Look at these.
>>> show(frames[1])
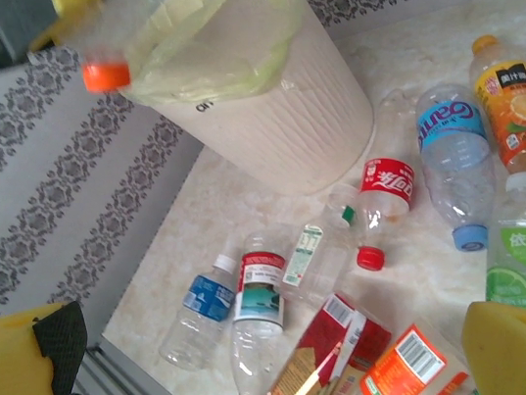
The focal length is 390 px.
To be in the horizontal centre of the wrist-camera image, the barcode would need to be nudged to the left.
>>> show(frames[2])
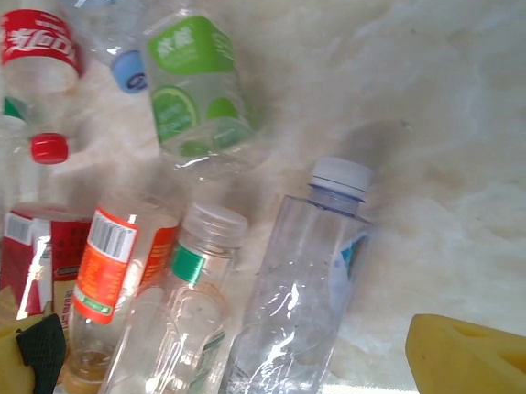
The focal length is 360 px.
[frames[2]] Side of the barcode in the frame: left.
